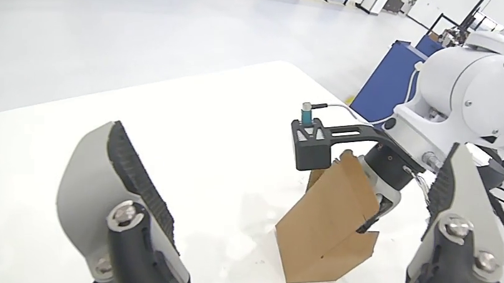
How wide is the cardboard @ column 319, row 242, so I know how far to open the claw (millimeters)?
Probably around 107 mm.
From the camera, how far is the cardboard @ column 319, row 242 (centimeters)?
Close to 33.4 cm.
